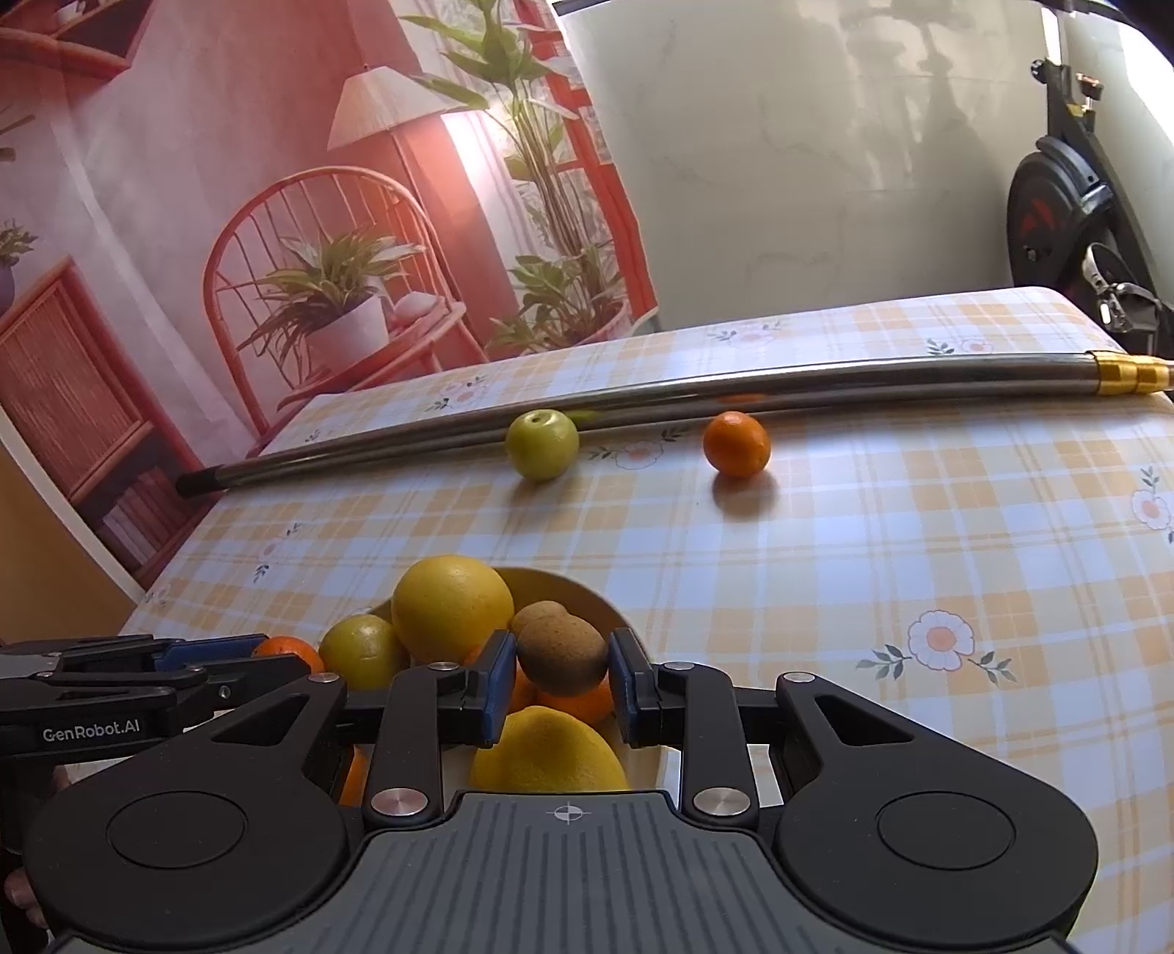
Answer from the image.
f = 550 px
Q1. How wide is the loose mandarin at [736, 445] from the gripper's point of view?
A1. 4.0 centimetres

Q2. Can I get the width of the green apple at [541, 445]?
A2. 4.7 centimetres

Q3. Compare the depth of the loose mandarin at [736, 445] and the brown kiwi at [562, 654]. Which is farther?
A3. the loose mandarin

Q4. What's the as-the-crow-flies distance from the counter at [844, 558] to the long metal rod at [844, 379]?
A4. 12.7 centimetres

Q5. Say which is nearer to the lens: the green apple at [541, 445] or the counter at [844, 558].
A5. the counter

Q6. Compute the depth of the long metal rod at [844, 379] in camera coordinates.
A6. 29.7 centimetres

